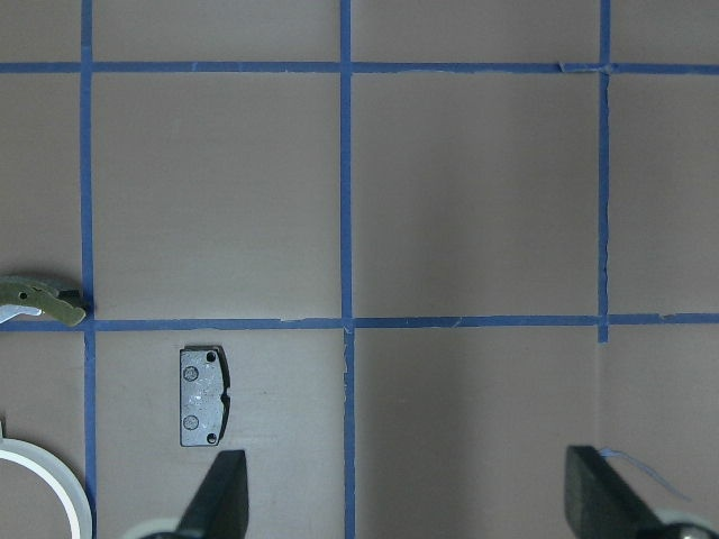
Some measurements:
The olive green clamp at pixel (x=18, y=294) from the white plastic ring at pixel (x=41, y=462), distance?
15.2 centimetres.
